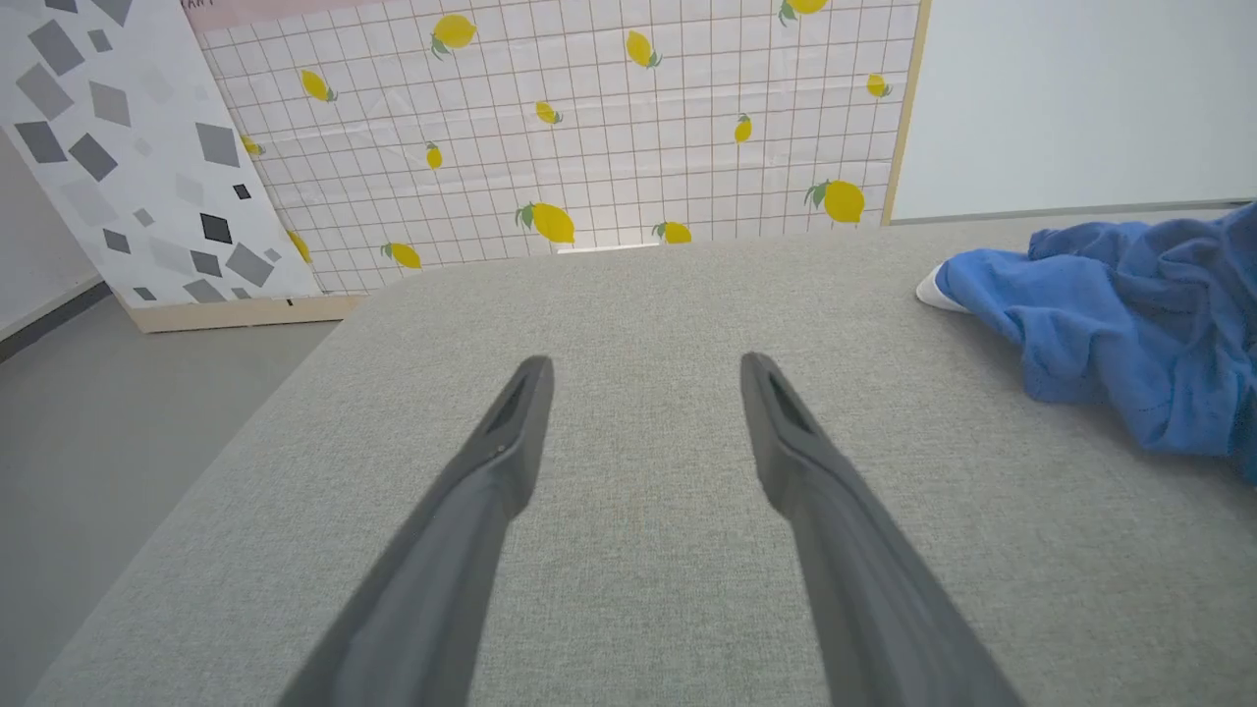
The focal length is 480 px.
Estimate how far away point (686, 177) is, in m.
0.932
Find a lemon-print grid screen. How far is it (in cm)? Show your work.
Pixel: (588, 127)
Edges: (261, 160), (908, 74)
Span in pixels = sqrt((908 - 261)^2 + (160 - 74)^2) = 653 px
True span ≈ 122.5 cm
Distance = focal length * true span / span in pixels = 480 * 122.5 / 653 = 90.0 cm
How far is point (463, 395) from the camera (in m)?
0.318
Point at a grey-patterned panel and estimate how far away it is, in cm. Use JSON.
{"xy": [119, 156], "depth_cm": 92.7}
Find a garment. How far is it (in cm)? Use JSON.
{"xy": [1129, 304], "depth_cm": 24.5}
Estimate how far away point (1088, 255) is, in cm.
27.8
